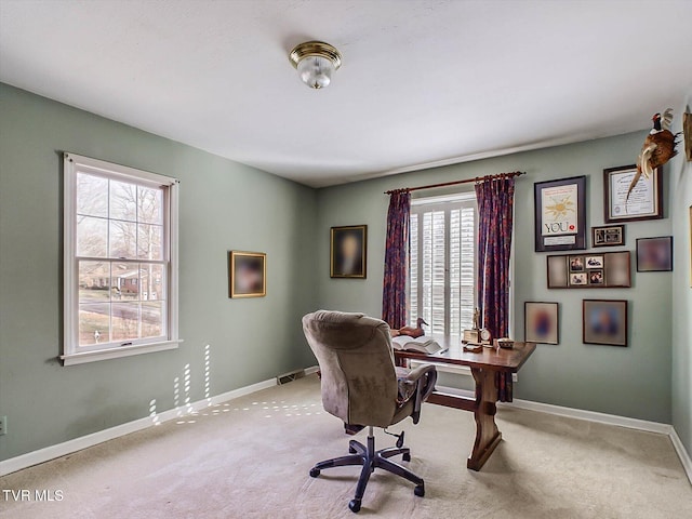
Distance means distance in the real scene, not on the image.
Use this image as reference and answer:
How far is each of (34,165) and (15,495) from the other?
2125 mm

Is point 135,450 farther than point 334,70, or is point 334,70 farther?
point 135,450

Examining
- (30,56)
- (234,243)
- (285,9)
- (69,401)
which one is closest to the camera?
(285,9)

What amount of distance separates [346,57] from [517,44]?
3.16ft

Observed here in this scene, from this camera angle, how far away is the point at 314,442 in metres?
2.93

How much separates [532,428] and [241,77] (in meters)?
3.58

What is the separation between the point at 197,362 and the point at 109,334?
0.90m

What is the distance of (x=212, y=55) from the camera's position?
2191mm

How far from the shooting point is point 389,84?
2.54 m

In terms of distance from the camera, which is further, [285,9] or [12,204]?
[12,204]

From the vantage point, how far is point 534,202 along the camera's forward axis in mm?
3715

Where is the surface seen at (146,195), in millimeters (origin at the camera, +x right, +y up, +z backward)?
(-1831, 590, -3426)

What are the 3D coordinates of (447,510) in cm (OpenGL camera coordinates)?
(56, -140, -209)

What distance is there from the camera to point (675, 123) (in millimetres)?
2924

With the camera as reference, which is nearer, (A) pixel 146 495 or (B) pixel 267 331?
(A) pixel 146 495

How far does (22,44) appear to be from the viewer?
2.08 metres

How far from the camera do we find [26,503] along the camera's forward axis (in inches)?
84.7

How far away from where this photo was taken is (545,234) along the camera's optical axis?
364 centimetres

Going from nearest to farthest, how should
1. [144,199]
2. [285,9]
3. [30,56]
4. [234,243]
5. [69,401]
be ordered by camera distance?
[285,9] → [30,56] → [69,401] → [144,199] → [234,243]

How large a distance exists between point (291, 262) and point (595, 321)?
134 inches

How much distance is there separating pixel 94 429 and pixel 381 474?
223cm

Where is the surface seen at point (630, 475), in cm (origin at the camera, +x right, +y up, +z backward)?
(189, -143, -247)

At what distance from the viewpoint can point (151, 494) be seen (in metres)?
2.24
